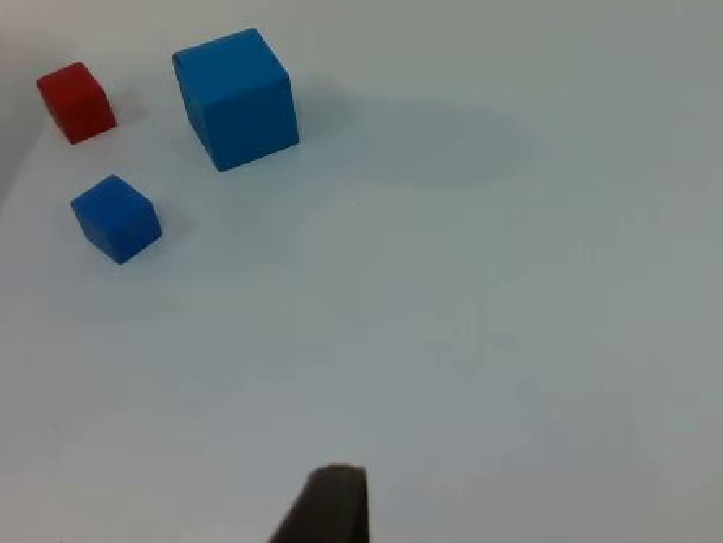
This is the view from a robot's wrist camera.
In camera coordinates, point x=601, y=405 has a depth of 443 mm.
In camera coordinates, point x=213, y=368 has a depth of 469 mm.
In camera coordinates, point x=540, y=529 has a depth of 407 mm.
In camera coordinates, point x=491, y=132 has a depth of 566 mm.
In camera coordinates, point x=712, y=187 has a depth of 527 mm.
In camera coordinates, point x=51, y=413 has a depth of 458 mm.
